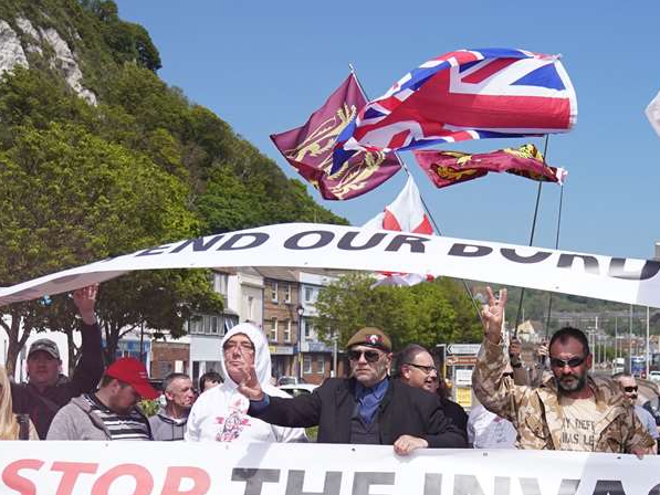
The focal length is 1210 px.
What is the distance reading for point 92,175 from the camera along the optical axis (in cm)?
4563

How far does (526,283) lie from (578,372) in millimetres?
577

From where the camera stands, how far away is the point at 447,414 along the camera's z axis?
6.36 m

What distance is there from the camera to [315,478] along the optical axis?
611 centimetres

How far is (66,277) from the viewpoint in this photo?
7063 millimetres

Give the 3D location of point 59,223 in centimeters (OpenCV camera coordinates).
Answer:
(-935, -75, 4324)

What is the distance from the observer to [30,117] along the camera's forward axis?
7645 centimetres

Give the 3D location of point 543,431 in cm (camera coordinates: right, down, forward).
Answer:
(110, 94, 609)

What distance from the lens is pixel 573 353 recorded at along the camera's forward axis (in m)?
6.11

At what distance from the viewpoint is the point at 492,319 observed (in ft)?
19.4

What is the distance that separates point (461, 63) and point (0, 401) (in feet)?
13.1

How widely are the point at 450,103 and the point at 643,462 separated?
144 inches

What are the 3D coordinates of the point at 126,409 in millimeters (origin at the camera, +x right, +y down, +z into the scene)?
(-1179, 950, 7107)

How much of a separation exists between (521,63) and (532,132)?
49 centimetres

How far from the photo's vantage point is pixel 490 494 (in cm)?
593

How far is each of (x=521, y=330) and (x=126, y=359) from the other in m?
2.39

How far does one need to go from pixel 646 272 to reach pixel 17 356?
140 ft

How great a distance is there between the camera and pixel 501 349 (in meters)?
6.05
